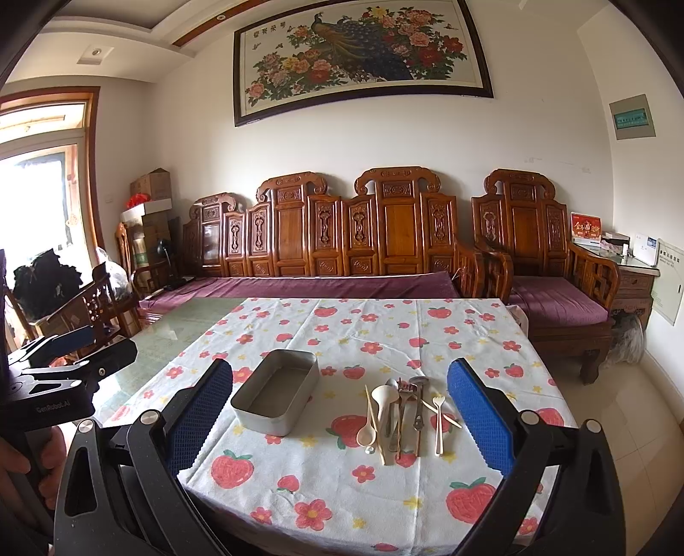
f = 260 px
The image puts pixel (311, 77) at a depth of 53 in.
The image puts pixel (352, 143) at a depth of 58 in.
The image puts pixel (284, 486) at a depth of 12 in.
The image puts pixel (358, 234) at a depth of 62 in.
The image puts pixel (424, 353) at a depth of 24 in.
